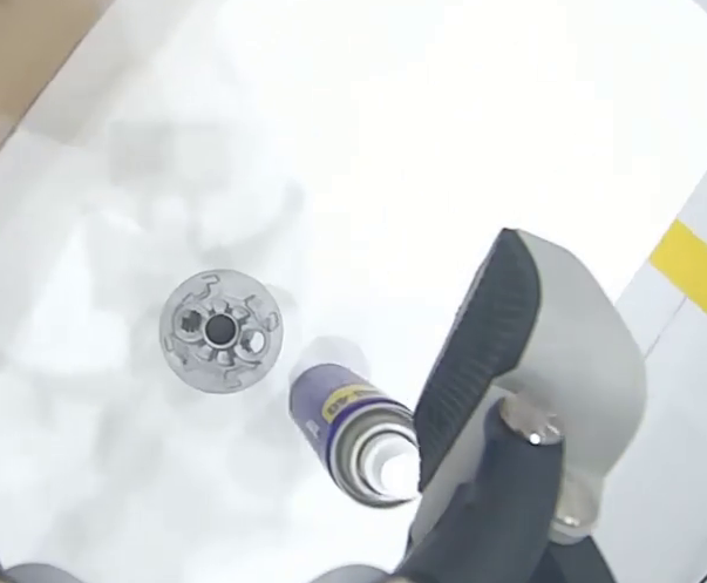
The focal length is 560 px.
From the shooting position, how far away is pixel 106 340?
0.30 m

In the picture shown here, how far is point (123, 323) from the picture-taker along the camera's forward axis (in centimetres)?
30.1

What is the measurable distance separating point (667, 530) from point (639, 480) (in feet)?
0.37

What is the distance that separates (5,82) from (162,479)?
0.23m

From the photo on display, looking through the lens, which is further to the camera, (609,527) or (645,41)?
(609,527)

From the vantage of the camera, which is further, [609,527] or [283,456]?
[609,527]

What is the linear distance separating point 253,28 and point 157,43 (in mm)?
57

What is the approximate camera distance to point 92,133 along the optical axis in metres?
0.29

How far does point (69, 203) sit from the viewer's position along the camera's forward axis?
288 millimetres

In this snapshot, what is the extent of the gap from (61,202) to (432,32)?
9.39 inches

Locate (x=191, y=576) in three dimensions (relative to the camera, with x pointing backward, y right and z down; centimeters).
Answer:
(-32.1, -9.0, 15.9)

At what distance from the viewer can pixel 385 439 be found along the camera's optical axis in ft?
0.79

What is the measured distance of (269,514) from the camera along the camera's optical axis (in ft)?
1.09

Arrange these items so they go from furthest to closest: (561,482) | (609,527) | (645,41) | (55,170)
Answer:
(609,527)
(645,41)
(55,170)
(561,482)

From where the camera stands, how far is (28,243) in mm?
284

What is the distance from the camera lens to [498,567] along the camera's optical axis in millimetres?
75

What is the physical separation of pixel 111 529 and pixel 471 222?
0.871ft

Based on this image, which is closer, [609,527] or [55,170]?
[55,170]

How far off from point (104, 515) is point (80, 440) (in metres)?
0.04

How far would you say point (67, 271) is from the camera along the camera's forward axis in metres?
0.29

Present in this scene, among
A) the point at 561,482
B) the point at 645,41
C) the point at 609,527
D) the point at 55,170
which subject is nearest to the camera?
the point at 561,482

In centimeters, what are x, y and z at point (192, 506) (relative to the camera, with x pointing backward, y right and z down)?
(-31.9, -9.0, 12.1)

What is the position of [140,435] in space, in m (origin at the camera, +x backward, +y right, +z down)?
(-0.309, -0.118, 0.084)
